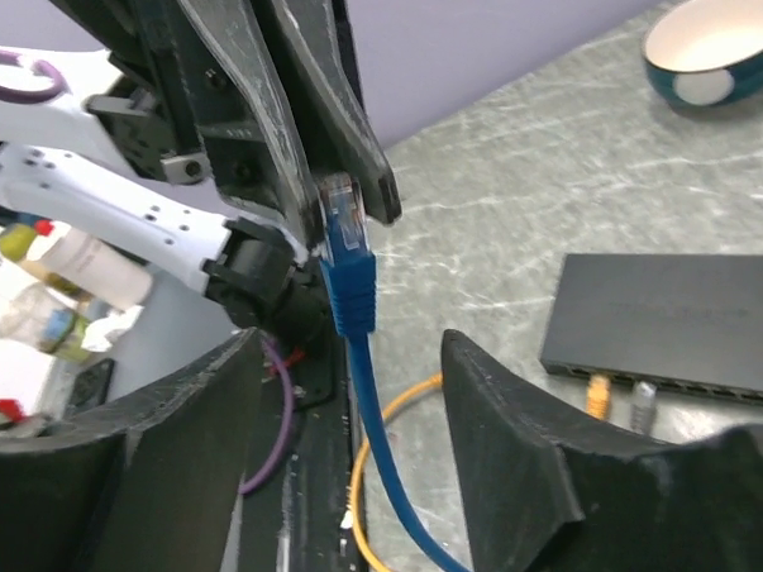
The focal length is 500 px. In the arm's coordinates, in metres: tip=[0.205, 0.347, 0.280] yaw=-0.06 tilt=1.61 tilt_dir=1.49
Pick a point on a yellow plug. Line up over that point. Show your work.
Yellow plug: pixel (599, 397)
Where the gripper would land: (566, 545)
Error right in the image ≈ 0.047 m
Error up in the image ≈ 0.084 m
Image right, in the arm's axes = (cos(yaw), sin(yaw)) = (cos(-0.06), sin(-0.06)) = (0.998, -0.060)
Image up, in the arm's axes = (-sin(yaw), cos(yaw)) = (0.060, 0.998)
Move = error right × image right + error up × image up = 0.047 × (0.998, -0.060) + 0.084 × (0.060, 0.998) = (0.052, 0.081) m
Goal = tip + move = (0.205, 0.347) + (0.052, 0.081) = (0.257, 0.428) m
Length of the move = √(0.052² + 0.081²) = 0.096 m
Lined up before the move (within 0.02 m)? 0.096 ≥ 0.02, so no
